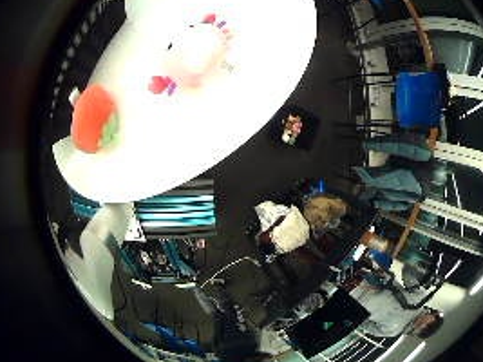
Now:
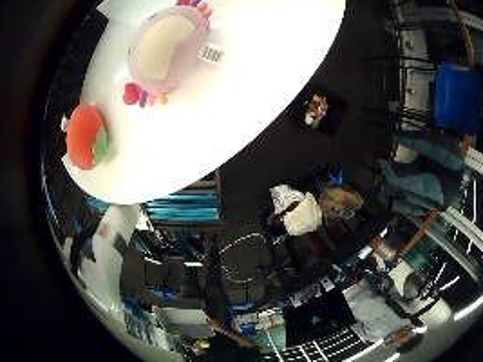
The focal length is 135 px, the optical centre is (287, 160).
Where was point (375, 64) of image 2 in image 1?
[341, 84]
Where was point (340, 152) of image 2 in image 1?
[318, 166]
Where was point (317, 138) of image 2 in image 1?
[295, 154]
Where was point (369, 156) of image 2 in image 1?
[345, 168]
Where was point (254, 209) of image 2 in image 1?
[240, 230]
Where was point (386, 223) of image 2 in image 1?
[372, 218]
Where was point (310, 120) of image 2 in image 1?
[287, 138]
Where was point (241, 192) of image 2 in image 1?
[226, 213]
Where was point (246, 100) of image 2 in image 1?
[249, 105]
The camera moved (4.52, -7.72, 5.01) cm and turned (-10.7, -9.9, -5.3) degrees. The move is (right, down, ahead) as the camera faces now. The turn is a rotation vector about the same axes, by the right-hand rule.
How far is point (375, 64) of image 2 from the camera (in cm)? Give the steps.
Same point in image 1: (341, 84)
Lens distortion: too large to triangulate
Depth: about 109.5 cm
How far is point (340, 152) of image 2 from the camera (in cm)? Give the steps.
Same point in image 1: (318, 166)
Lens distortion: small
Corrected for the turn = (318, 166) rotated by (10.7, 9.9, 5.3) degrees = (345, 144)
Parallax in y = 144 - 152 = -8 px, too small to triangulate
Depth: about 134.2 cm
